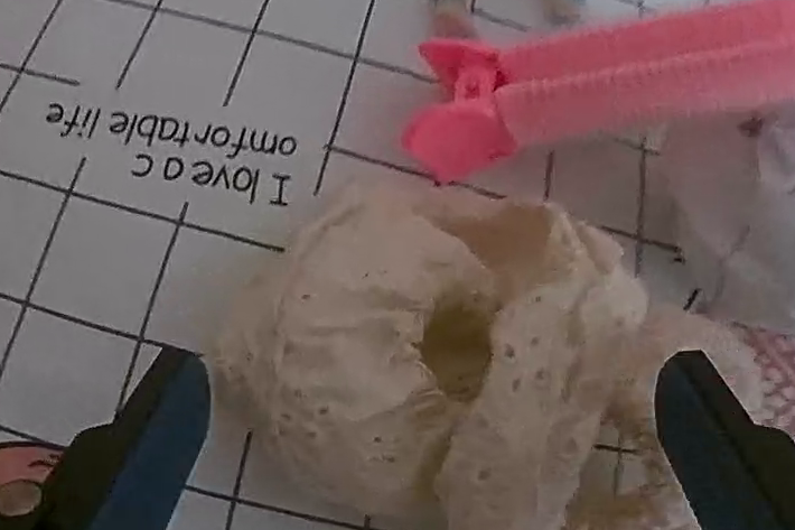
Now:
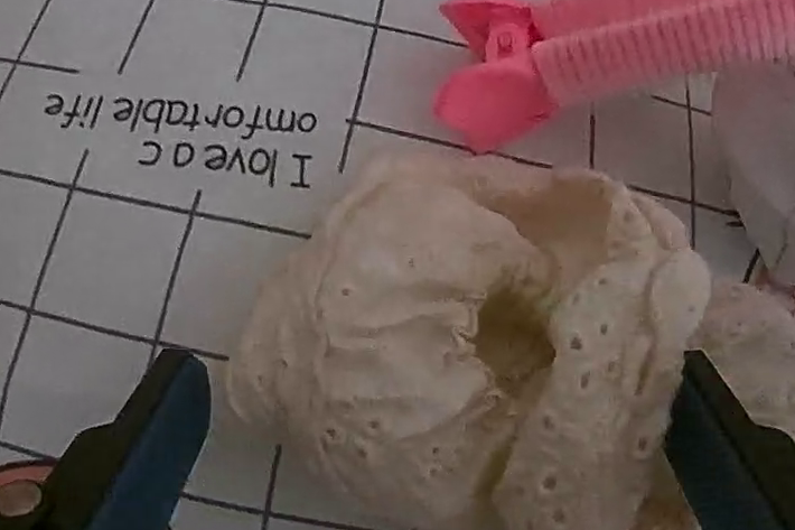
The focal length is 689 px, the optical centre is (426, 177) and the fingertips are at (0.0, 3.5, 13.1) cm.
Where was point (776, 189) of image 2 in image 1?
[715, 232]
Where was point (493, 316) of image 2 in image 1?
[445, 328]
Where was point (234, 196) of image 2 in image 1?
[218, 210]
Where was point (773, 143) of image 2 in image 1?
[716, 191]
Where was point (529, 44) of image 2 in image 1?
[494, 87]
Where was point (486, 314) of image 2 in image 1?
[435, 324]
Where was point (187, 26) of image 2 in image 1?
[181, 48]
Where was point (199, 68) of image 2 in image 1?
[191, 89]
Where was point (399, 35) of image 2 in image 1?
[376, 68]
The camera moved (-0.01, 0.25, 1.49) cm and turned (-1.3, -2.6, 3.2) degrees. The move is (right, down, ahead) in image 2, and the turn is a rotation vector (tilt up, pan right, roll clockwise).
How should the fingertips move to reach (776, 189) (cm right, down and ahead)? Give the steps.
In image 1: (715, 232)
Lens distortion: too large to triangulate
Estimated depth ≈ 13.7 cm
Right of the camera ≈ 7.7 cm
Down from the camera ≈ 0.3 cm
From the fingertips = (right, down, depth) - fingertips = (7.7, 0.3, 13.7) - (0.0, 3.5, 13.1) = (7.7, -3.2, 0.6) cm
Between the fingers? no
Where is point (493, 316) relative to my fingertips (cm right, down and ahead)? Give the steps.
In image 1: (445, 328)
Lens distortion: small
Corrected for the turn = (445, 328) rotated by (1.3, 2.6, -3.2) degrees = (484, 310)
Shift in x = 484 - 493 = -9 px, too small to triangulate
Estimated depth ≈ 11.1 cm
Right of the camera = (x - centre x) * depth / focal length = (493 - 426) * 11.1 / 689 = 1.1 cm
Down from the camera = (y - centre y) * depth / focal length = (316 - 177) * 11.1 / 689 = 2.2 cm
From the fingertips = (right, down, depth) - fingertips = (1.1, 2.2, 11.1) - (0.0, 3.5, 13.1) = (1.1, -1.3, -2.0) cm
Between the fingers? maybe
